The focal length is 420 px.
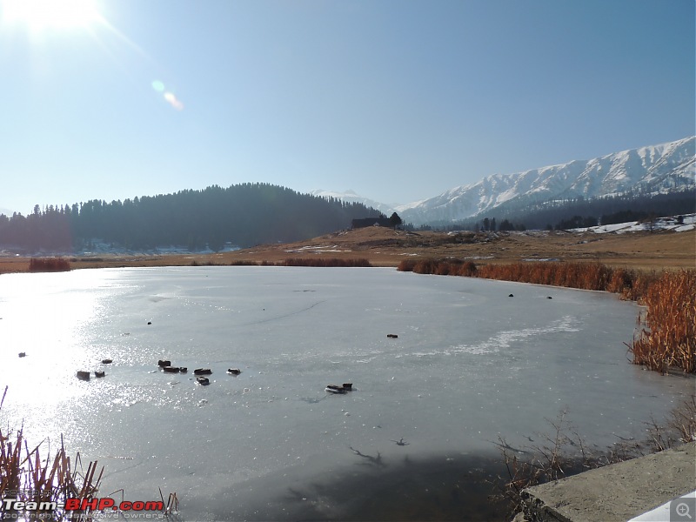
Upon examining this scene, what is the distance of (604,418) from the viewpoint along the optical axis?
4.60 metres

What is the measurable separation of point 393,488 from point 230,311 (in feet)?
31.8

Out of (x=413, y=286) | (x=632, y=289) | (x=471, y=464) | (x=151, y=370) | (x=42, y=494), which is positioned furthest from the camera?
(x=413, y=286)

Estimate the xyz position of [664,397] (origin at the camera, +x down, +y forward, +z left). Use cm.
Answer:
(171, 532, -396)

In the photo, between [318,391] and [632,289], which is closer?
[318,391]

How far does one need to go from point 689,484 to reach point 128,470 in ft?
13.3

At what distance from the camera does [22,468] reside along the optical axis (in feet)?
11.1

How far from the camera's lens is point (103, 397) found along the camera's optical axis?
5.18 meters

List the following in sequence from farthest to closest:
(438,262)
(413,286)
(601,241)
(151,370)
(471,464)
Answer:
(601,241), (438,262), (413,286), (151,370), (471,464)

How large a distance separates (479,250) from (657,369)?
171 feet

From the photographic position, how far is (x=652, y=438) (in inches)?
157

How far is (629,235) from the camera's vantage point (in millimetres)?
75125

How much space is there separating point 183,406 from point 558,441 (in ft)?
13.1

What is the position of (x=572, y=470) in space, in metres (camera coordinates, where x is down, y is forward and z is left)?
(1.76, 3.56, -1.89)

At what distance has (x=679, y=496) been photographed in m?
2.38

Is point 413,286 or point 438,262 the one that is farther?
point 438,262

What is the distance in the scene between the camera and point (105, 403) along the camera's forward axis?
4992mm

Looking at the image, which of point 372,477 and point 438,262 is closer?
point 372,477

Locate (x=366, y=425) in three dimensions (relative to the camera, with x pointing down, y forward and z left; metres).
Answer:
(1.74, 4.47, -0.20)

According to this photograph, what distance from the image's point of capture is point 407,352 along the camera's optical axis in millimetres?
7547

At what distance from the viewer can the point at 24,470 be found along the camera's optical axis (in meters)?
3.14

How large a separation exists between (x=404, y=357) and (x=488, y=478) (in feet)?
12.2

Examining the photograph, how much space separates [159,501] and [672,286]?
10557 mm
